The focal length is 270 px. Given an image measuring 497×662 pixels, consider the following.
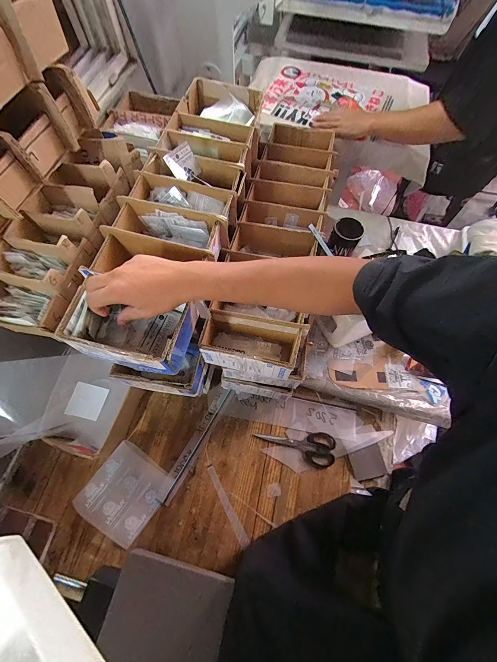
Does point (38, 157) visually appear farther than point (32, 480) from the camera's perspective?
No

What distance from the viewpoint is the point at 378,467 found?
610mm

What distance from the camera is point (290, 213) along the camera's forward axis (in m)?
0.561

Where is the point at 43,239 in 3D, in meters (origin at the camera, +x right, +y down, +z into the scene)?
(-0.337, -0.151, 0.450)

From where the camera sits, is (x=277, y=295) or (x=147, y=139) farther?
(x=147, y=139)

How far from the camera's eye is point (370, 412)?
65.7cm

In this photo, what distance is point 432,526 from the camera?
28.6 cm

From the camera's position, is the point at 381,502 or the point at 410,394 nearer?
the point at 381,502

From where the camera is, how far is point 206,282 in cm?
34.0

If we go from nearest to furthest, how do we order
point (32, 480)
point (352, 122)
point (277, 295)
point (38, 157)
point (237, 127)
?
1. point (277, 295)
2. point (38, 157)
3. point (237, 127)
4. point (32, 480)
5. point (352, 122)

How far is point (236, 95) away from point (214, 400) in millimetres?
691

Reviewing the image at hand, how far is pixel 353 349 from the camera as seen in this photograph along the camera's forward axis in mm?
684

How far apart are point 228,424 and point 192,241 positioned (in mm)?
409

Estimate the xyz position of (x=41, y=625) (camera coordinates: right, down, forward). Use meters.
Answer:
(-0.187, 0.266, 0.247)

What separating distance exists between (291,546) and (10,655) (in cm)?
43.7

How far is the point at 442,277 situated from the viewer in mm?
251

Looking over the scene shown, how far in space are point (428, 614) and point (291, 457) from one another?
34.3 cm

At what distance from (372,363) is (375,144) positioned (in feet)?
2.137

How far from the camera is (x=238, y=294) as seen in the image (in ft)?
1.150

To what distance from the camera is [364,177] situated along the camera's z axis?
6.344 ft

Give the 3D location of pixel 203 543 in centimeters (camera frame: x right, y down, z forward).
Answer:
(-9.0, 42.6, 54.7)

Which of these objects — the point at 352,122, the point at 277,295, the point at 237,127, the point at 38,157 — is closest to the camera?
the point at 277,295

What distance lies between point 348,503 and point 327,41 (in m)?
1.608
